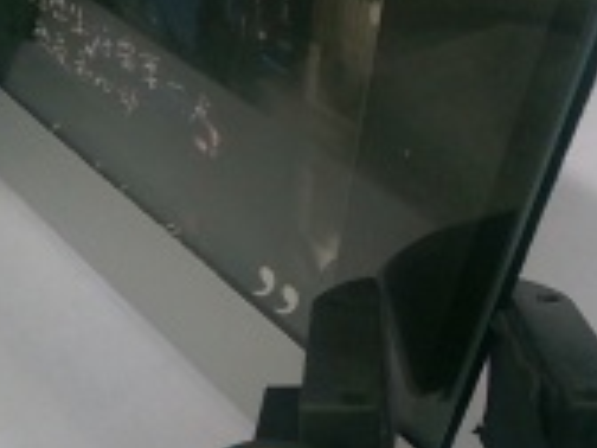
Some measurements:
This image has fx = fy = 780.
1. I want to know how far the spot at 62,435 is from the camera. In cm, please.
The camera is 14.9 cm from the spot at 62,435.
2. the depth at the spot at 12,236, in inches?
Somewhere near 7.3 in.
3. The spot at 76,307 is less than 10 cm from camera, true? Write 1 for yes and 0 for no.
0
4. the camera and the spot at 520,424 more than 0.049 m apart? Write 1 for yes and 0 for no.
1
